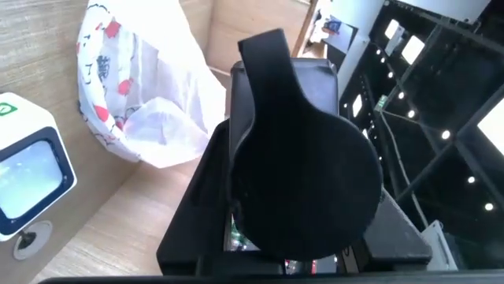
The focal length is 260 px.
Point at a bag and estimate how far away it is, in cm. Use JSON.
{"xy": [153, 91], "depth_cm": 53.1}
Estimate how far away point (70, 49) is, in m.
0.31
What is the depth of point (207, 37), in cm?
72.5
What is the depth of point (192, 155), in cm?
54.9
